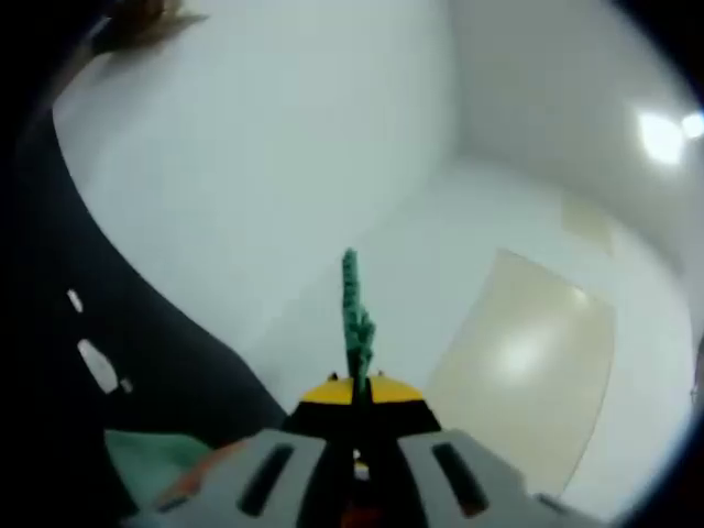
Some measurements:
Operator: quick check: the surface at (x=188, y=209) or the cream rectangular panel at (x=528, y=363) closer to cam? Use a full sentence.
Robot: The surface at (x=188, y=209) and the cream rectangular panel at (x=528, y=363) differ in depth, and the closer of them is the surface at (x=188, y=209).
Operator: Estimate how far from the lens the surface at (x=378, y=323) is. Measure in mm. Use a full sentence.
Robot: The distance from the camera to the surface at (x=378, y=323) is 690 millimetres.
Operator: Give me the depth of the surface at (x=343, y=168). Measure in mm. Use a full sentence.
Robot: The surface at (x=343, y=168) appears at a camera distance of 715 millimetres.
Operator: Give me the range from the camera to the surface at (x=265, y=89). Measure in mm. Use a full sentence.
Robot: The distance from the camera to the surface at (x=265, y=89) is 392 millimetres.
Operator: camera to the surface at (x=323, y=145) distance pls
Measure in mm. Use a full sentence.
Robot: Looking through the camera, the surface at (x=323, y=145) is about 612 millimetres away.
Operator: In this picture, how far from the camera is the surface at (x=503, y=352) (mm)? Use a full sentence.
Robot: The range from the camera to the surface at (x=503, y=352) is 540 millimetres.
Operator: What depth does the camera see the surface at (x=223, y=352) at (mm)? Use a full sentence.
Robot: The surface at (x=223, y=352) is at a depth of 541 millimetres.
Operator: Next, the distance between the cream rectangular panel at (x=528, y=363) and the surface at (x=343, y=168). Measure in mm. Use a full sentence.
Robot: The vector from the cream rectangular panel at (x=528, y=363) to the surface at (x=343, y=168) has a length of 836 millimetres.
